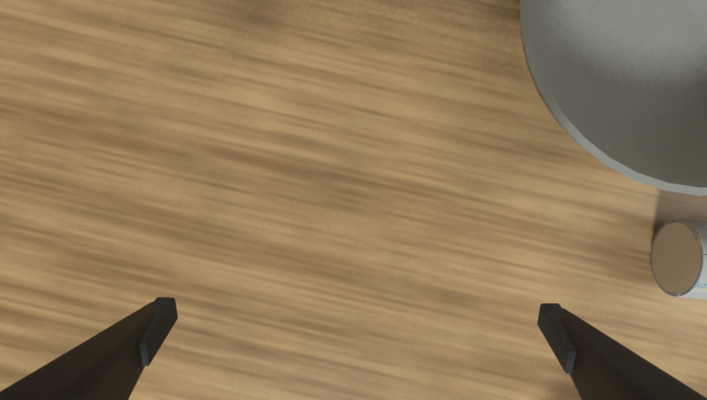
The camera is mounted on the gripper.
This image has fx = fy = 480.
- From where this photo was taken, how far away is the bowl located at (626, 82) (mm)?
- ~215 mm
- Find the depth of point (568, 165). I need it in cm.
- ~21.9 cm
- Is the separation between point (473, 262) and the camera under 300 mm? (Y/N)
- Y
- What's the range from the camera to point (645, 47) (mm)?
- ~216 mm
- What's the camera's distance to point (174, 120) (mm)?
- ~219 mm
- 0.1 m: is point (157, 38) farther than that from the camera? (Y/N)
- Y
